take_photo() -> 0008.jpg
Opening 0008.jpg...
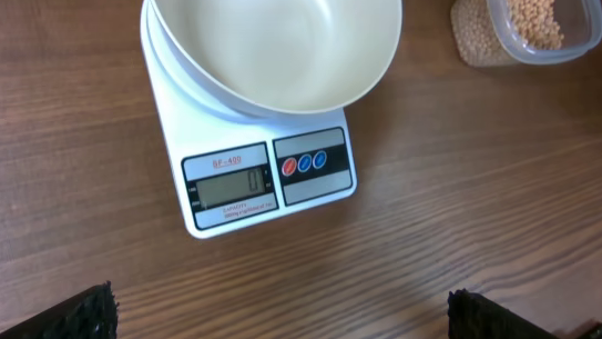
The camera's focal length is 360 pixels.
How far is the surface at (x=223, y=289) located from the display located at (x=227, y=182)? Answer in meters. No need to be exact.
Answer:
~0.09 m
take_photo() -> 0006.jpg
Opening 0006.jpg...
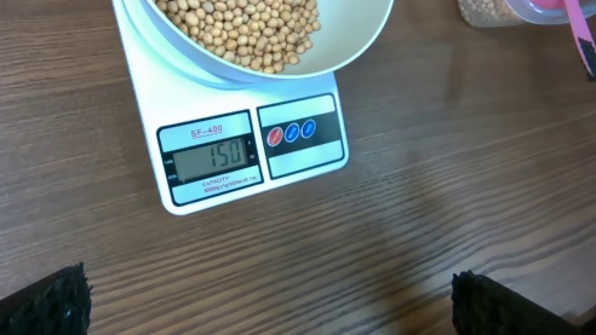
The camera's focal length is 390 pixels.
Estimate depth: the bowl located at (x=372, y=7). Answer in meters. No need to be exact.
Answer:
~0.25 m
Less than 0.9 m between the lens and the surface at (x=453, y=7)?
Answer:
yes
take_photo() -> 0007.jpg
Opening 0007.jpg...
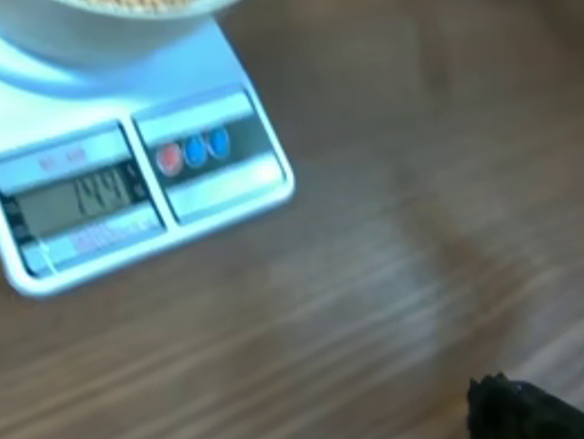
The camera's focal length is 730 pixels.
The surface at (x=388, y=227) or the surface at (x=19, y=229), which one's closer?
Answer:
the surface at (x=19, y=229)
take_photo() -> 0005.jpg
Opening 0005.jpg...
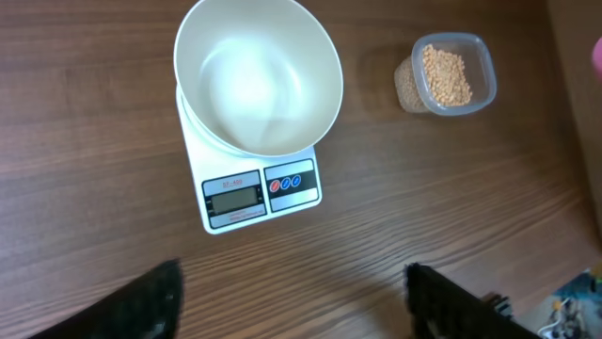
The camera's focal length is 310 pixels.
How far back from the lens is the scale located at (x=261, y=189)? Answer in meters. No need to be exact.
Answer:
~0.36 m
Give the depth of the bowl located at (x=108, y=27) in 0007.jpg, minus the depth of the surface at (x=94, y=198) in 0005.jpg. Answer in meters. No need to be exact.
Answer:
-0.05 m
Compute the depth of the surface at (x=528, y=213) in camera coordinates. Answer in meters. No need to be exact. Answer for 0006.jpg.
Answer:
~0.43 m
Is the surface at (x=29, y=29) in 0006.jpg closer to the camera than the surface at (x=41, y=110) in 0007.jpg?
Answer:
yes
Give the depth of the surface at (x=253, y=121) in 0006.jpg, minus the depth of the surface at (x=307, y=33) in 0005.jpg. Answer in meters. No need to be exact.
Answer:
-0.05 m
